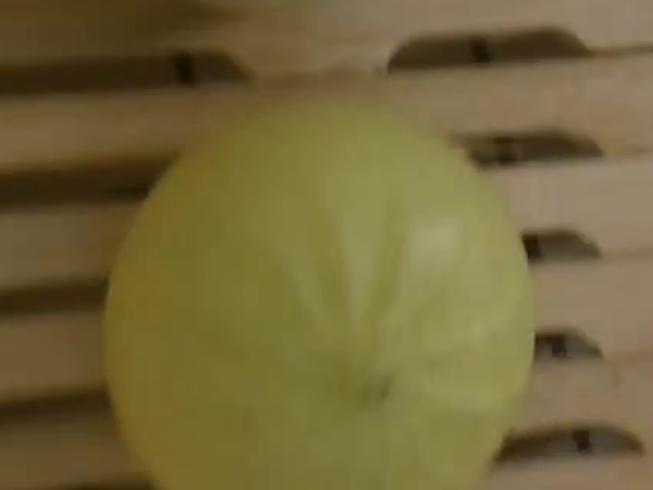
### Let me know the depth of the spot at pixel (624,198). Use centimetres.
About 19.9 cm.

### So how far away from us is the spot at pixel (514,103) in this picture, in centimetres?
About 19.5 cm.

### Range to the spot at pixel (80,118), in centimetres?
About 17.2 cm.

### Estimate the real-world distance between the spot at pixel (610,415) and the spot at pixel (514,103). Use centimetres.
About 4.6 cm.

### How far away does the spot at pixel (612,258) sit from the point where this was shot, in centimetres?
About 19.8 cm.

